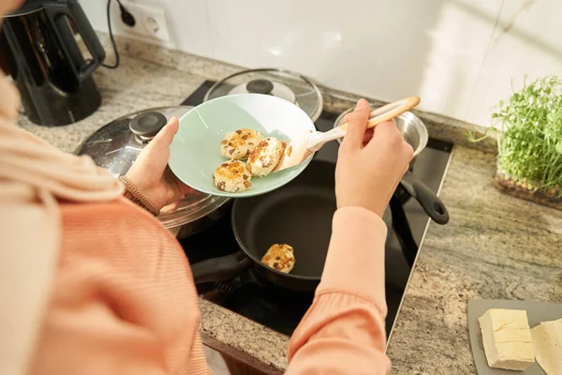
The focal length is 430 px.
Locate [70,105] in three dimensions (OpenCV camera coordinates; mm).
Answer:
(-505, -197, 1021)

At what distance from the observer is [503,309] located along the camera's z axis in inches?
25.0

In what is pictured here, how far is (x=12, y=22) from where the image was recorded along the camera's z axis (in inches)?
33.4

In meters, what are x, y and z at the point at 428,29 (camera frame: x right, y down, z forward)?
(0.30, -0.32, 0.87)

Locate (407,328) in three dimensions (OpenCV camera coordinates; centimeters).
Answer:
(20, 22, 67)

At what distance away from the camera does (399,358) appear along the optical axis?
635 millimetres

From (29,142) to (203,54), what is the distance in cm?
95

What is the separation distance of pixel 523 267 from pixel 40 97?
106cm

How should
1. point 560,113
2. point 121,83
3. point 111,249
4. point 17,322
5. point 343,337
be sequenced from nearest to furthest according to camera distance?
point 17,322 → point 111,249 → point 343,337 → point 560,113 → point 121,83

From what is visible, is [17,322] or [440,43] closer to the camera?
[17,322]

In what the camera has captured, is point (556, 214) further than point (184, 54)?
No

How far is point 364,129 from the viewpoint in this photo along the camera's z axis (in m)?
0.61

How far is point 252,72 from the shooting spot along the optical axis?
108cm

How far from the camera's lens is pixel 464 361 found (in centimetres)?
63

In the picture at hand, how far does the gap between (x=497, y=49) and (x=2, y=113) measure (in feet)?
2.80

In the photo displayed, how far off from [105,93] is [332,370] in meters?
0.99

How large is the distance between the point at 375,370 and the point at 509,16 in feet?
2.28

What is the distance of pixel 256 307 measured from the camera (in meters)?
0.73

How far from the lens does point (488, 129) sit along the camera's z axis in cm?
86

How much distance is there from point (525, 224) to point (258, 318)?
1.75ft

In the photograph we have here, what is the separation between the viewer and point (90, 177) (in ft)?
1.06

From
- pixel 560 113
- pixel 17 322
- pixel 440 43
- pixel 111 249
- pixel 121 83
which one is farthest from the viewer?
pixel 121 83

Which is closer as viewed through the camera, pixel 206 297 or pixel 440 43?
pixel 206 297
